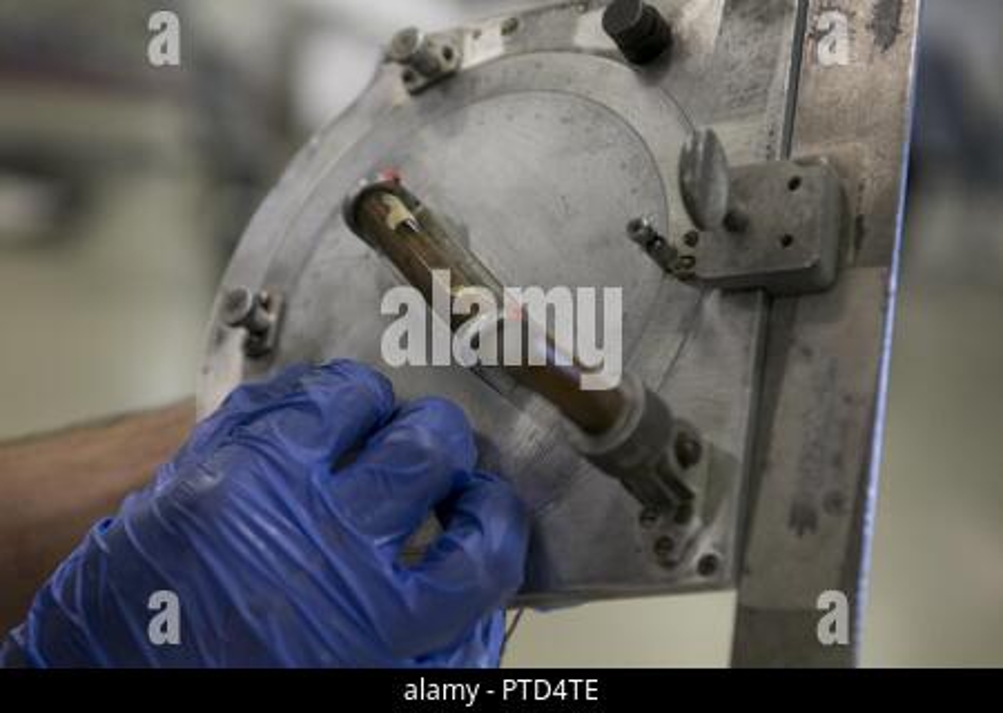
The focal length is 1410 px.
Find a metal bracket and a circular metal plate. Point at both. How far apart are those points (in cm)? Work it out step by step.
Metal bracket: at (758, 221), depth ~ 39.6 cm
Circular metal plate: at (504, 201), depth ~ 45.2 cm
Difference in the image plane ~ 7.2 cm
Depth difference = 45.2 - 39.6 = 5.6 cm
Total distance = sqrt(difference in the image plane**2 + depth difference**2) = sqrt(7.2**2 + 5.6**2) = 9.1 cm
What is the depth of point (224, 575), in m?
0.40
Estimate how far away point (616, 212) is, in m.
0.43
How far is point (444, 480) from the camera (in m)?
0.41
